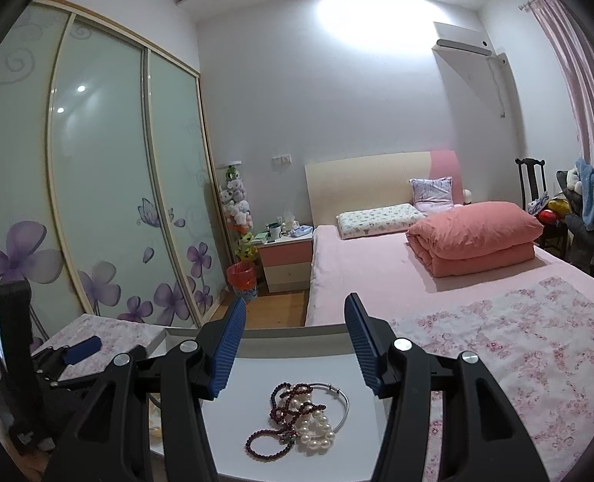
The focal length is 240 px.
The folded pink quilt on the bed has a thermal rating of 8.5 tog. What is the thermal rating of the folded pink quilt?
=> 8.5 tog
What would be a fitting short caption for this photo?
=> Robot gripper over jewelry in a bedroom
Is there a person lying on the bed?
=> No, nobody is lying on the bed.
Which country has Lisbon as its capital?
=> Lisbon is the capital of Portugal.
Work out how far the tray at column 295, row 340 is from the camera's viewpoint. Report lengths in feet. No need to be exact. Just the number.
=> 1
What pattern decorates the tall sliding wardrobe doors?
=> Purple flowers
